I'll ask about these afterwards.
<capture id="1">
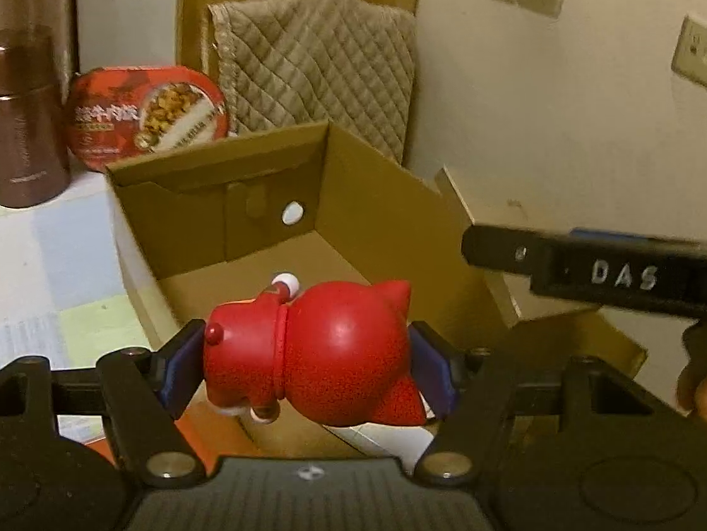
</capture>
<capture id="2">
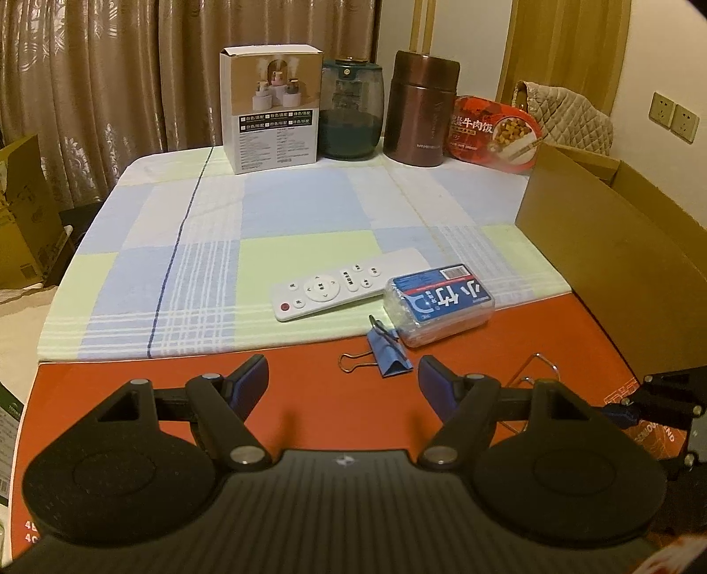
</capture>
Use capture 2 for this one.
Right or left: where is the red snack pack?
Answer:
Right
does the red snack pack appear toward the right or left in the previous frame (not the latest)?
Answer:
Left
